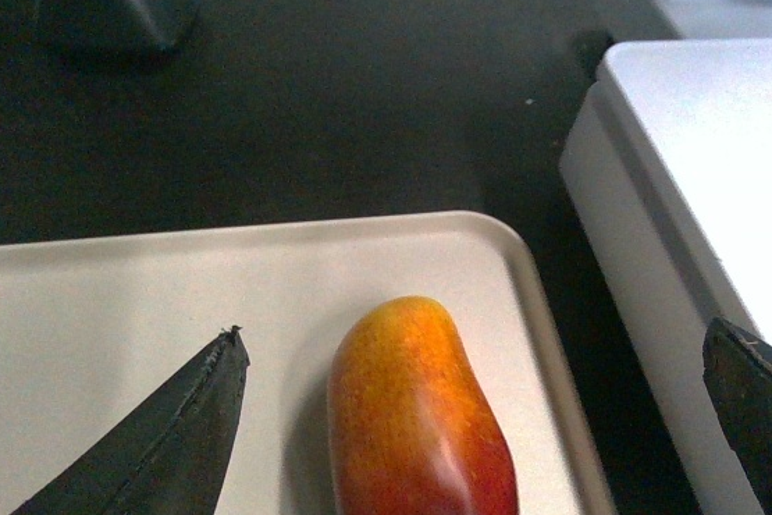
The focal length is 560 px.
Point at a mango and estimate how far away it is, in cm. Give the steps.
Location: (420, 432)
Endpoints: (330, 429), (496, 421)
Size in the image = sqrt((496 - 330)**2 + (429 - 421)**2) = 166 px
Actual size ~ 5.4 cm
Distance from the camera = focal length * actual size / size in the image = 560 * 5.4 / 166 = 18.2 cm
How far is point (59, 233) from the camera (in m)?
0.28
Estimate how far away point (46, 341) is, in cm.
23.9
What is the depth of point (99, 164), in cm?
30.5
